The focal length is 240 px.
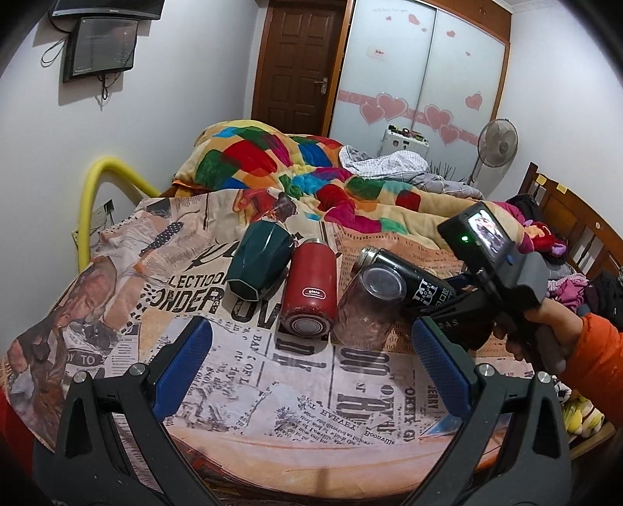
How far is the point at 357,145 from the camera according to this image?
1.990m

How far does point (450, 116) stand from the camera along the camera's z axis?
5.409 ft

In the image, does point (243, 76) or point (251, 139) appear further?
point (243, 76)

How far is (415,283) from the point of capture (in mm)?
270

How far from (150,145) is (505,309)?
5.484 feet

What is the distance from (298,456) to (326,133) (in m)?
2.173

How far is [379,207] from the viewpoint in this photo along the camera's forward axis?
71.8 centimetres

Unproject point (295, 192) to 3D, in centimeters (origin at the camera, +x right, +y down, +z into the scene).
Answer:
(-5.4, -19.0, 75.3)

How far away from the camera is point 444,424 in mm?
185

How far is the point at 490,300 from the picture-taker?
167mm

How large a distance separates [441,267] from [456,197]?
0.381 meters

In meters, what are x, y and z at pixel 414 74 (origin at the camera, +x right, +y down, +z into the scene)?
(0.875, -1.528, 1.505)

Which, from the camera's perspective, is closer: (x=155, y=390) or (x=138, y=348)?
(x=155, y=390)

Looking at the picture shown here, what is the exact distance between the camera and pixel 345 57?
152.3 centimetres

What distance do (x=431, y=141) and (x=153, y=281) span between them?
2271 millimetres

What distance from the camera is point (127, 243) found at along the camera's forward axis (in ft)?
1.234

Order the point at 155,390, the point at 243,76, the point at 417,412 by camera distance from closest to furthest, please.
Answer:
the point at 155,390 → the point at 417,412 → the point at 243,76

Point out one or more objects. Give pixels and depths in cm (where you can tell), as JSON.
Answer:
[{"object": "black flask", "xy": [409, 278]}, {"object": "dark green cup", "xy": [260, 261], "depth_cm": 27.3}, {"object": "clear glass", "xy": [370, 308]}, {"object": "patchwork quilt", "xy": [312, 174], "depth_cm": 84.0}, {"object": "red flask", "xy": [310, 288], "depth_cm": 24.9}, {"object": "yellow tube", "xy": [97, 174]}]
